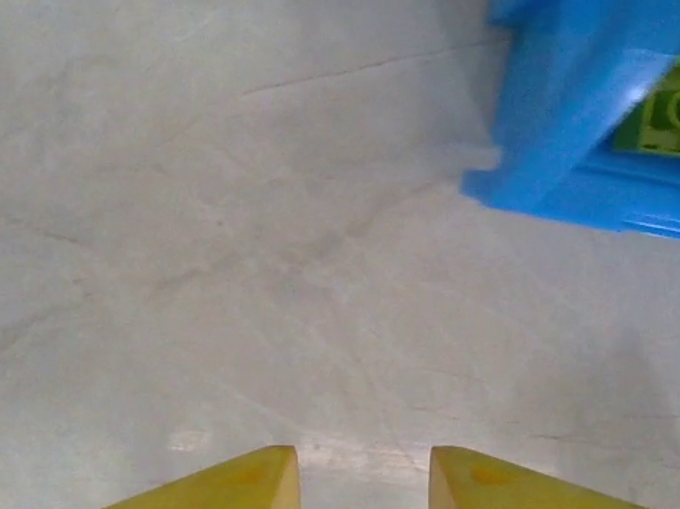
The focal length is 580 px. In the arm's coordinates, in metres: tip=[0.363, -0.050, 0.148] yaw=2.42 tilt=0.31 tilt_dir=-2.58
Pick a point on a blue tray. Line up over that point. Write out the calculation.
Blue tray: pixel (590, 79)
Spot straight below the gripper: (330, 299)
Offset right in the image ≈ 0.046 m
Offset up in the image ≈ 0.066 m
Image right, in the arm's axes = (cos(yaw), sin(yaw)) = (cos(2.42), sin(2.42)) = (-0.751, 0.661)
Image up, in the arm's axes = (-sin(yaw), cos(yaw)) = (-0.661, -0.751)
Move = offset right × image right + offset up × image up = 0.046 × (-0.751, 0.661) + 0.066 × (-0.661, -0.751) = (-0.078, -0.019) m
Target = tip + move = (0.363, -0.050) + (-0.078, -0.019) = (0.285, -0.069) m
Distance to move = √((-0.078)² + (-0.019)²) = 0.080 m
Lined up before moving (within 0.02 m)? 0.080 ≥ 0.02, so no
